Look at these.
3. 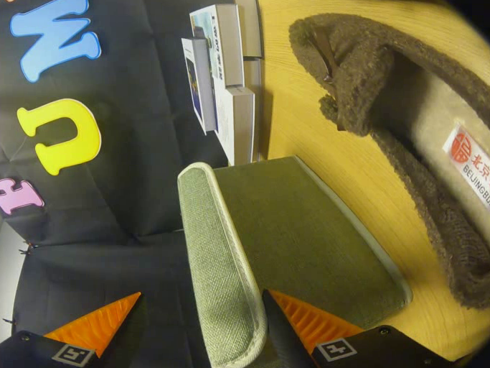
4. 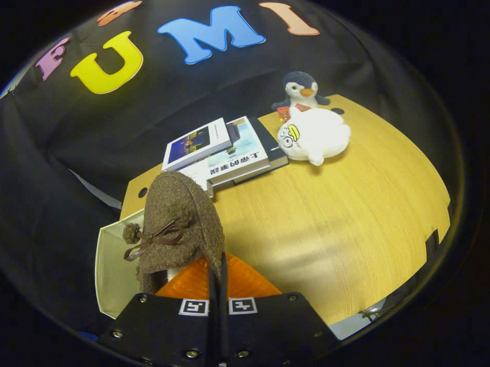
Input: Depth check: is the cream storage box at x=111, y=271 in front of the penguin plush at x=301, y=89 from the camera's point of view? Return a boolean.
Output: true
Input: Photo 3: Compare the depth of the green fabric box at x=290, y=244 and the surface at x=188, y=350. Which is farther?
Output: the surface at x=188, y=350
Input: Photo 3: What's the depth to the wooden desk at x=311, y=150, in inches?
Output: approx. 12.2 in
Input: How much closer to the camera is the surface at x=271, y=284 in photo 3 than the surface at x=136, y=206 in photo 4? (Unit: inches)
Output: 15.6 in
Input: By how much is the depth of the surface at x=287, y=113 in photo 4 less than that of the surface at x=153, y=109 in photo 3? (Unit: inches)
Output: 10.8 in
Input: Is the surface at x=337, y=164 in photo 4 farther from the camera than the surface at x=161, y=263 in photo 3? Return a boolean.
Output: false
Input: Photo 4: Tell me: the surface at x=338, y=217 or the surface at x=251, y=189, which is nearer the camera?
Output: the surface at x=338, y=217
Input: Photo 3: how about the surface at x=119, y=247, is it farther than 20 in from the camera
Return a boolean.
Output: true
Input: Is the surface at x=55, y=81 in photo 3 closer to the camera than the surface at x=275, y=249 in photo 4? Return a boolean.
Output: false
